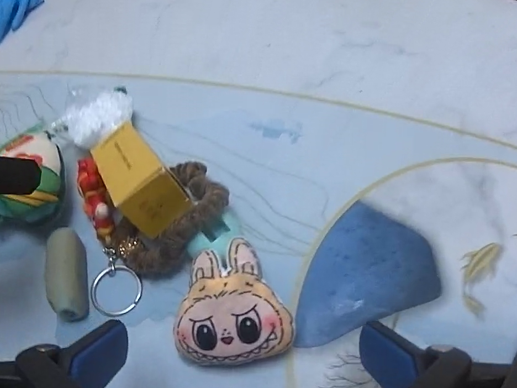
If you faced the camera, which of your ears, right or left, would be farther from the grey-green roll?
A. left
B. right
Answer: A.
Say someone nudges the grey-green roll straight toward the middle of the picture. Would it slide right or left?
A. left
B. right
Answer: B.
